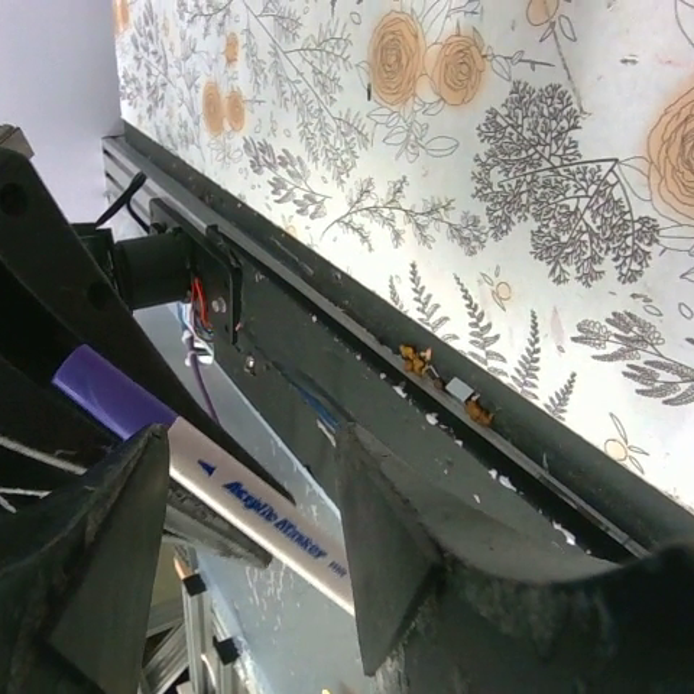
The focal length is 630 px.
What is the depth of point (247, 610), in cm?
67.2
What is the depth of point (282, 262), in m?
0.459
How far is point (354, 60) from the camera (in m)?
0.304
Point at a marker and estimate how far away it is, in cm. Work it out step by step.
Position in the image: (88, 379)
Endpoints: (200, 498), (231, 458)
Apparent span = sqrt((231 - 200)^2 + (498 - 458)^2) = 51 px
Physical span ≈ 1.3 cm
Distance = focal length * physical span / apparent span = 630 * 1.3 / 51 = 16.1 cm
